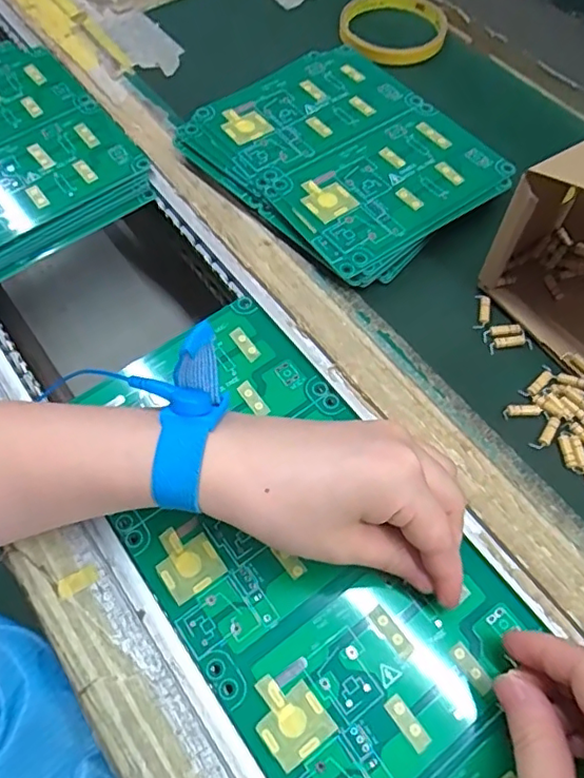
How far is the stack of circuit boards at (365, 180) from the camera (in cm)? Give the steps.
Endpoints: (198, 108), (404, 265)
True span ≈ 17.0 cm
Apparent span = √((404 − 198)² + (265 − 108)²) = 259 px
Focal length ≈ 590 px
Distance = focal length × true span ÷ apparent span = 590 × 17.0 ÷ 259 = 38.7 cm
